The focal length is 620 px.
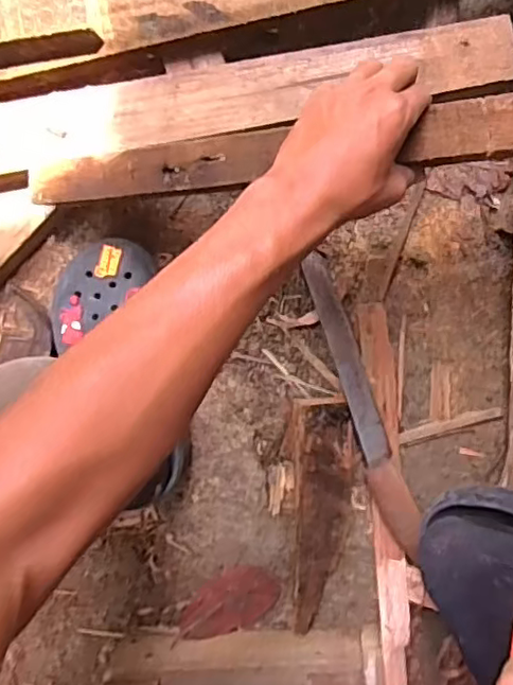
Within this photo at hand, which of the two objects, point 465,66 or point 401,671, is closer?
point 465,66

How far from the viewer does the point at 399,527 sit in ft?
2.118

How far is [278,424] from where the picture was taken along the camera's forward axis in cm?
68.9

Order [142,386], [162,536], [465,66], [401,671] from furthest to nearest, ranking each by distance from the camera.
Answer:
[162,536] > [401,671] > [465,66] > [142,386]

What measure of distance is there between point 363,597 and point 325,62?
545 mm

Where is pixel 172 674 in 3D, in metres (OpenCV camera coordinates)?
(-0.072, 0.302, 0.649)

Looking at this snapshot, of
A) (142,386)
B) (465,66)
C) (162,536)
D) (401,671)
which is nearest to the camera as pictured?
(142,386)

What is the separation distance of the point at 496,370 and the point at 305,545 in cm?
26.5

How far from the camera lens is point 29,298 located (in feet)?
2.134

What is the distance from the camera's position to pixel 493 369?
64.8 cm

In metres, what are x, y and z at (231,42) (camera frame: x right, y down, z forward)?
(-0.026, -0.313, 0.623)

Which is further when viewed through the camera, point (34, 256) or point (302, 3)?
point (34, 256)

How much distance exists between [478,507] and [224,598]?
28.8cm

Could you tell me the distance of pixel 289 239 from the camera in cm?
35.6

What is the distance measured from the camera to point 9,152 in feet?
1.938

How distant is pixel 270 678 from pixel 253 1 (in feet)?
2.089

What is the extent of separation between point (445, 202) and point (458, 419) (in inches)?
9.10

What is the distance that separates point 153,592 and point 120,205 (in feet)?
1.320

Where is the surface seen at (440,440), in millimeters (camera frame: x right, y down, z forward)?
(197, 102, 663)

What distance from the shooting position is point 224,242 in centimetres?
35.1

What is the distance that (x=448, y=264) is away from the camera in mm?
641

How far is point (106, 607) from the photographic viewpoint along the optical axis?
0.715 metres

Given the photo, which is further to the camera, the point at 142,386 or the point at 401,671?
the point at 401,671
